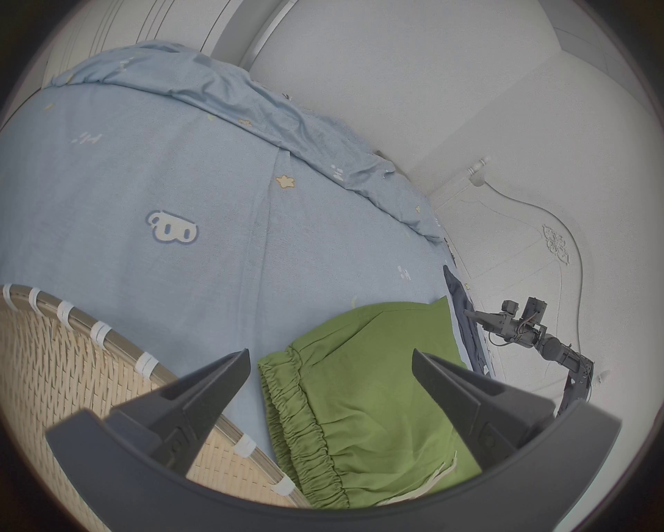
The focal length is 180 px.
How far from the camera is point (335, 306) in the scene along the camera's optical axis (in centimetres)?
21.2

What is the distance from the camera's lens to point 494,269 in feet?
2.47

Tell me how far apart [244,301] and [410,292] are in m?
0.32

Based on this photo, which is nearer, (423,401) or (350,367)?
(350,367)

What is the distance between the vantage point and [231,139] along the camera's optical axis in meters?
0.24

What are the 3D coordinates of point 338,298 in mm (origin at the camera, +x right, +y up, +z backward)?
(8, -40, -222)

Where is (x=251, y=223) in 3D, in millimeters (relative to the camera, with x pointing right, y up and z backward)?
(-92, 49, -192)

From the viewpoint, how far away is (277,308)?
164mm

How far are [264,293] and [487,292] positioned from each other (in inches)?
42.36

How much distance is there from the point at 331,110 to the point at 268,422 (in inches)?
60.36

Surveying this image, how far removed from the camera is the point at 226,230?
0.548ft

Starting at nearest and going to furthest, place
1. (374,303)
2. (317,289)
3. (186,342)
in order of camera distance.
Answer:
(186,342), (317,289), (374,303)

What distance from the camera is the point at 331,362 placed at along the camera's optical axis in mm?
155

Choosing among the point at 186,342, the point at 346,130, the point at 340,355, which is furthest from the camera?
the point at 346,130

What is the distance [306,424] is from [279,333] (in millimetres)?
79

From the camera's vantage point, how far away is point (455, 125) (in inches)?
43.30

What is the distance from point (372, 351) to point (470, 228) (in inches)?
43.75

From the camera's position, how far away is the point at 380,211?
0.49 metres

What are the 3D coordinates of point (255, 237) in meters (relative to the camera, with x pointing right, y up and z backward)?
(-0.084, 0.032, -0.186)

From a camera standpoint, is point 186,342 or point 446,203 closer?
point 186,342

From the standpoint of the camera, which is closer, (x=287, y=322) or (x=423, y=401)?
(x=287, y=322)

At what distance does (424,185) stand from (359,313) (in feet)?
4.99

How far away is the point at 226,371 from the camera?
0.213ft
